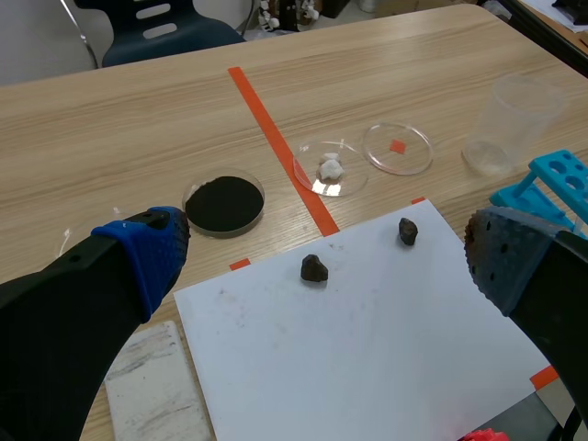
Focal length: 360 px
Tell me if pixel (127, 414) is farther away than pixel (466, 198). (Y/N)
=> N.
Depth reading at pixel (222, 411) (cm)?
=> 28.0 centimetres.
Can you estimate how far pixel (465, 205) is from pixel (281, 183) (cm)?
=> 21.5 centimetres.
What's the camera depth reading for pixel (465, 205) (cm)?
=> 41.9 centimetres.
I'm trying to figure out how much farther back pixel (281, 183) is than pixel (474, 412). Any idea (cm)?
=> 12.5 centimetres.
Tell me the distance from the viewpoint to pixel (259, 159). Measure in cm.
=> 43.7 centimetres.
